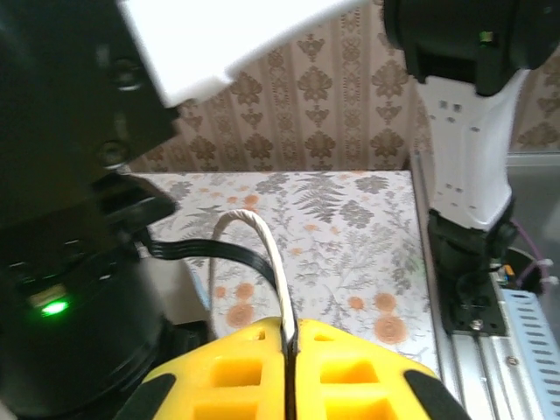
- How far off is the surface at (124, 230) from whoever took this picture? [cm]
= 10.5
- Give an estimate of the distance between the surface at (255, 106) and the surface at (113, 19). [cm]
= 67.6
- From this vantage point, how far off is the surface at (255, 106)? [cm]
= 71.6
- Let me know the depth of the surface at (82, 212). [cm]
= 7.3
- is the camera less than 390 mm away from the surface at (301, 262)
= no
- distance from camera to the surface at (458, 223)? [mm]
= 363
